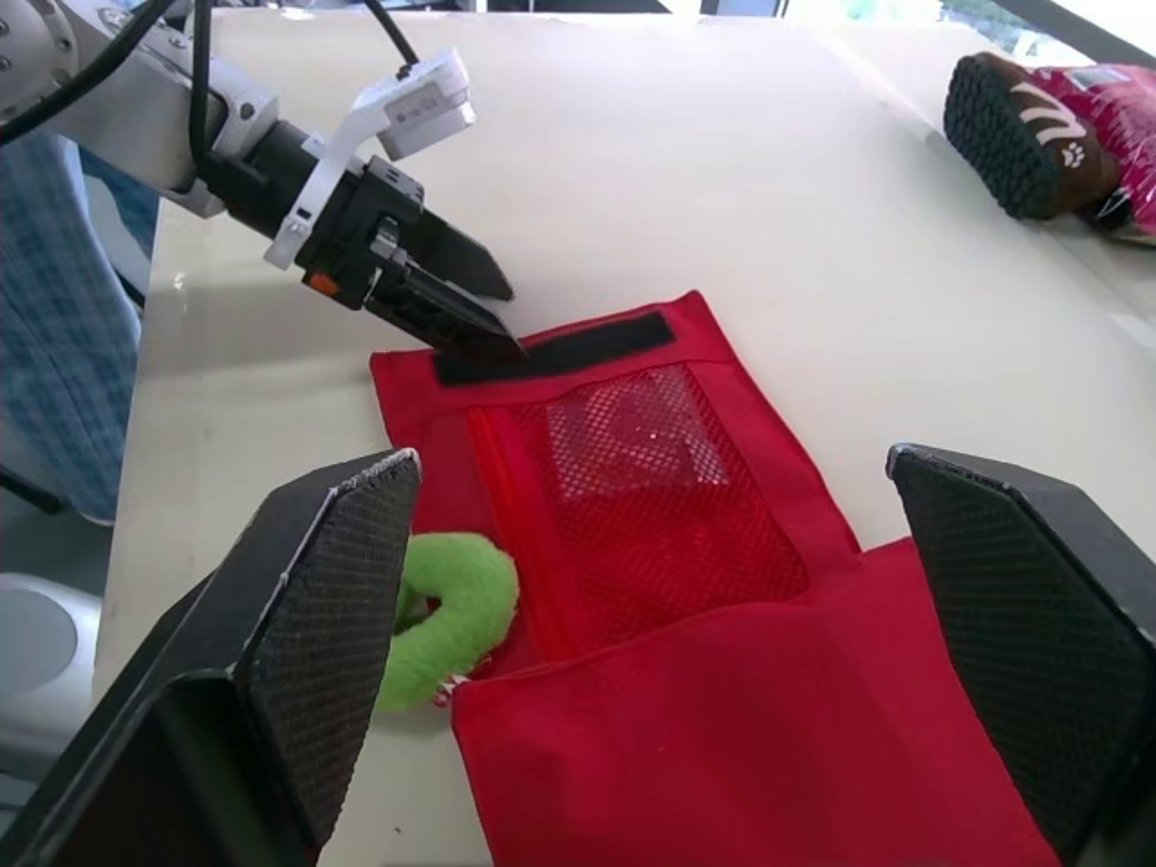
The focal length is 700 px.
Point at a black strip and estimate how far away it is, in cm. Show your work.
Position in the image: (611, 342)
Endpoints: (438, 376), (670, 331)
Size in the image = sqrt((670 - 438)**2 + (376 - 331)**2) = 236 px
Physical size ~ 12.2 cm
Distance = focal length * physical size / size in the image = 700 * 12.2 / 236 = 36.2 cm
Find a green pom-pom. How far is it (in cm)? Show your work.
Position in the image: (456, 568)
Endpoints: (438, 690), (469, 536)
Size in the image = sqrt((469 - 438)**2 + (690 - 536)**2) = 157 px
Physical size ~ 5.8 cm
Distance = focal length * physical size / size in the image = 700 * 5.8 / 157 = 25.9 cm
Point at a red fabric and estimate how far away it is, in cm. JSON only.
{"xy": [719, 685], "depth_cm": 24.0}
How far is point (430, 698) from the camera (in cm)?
23.9
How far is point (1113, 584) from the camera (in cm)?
6.2
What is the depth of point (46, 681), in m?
0.360
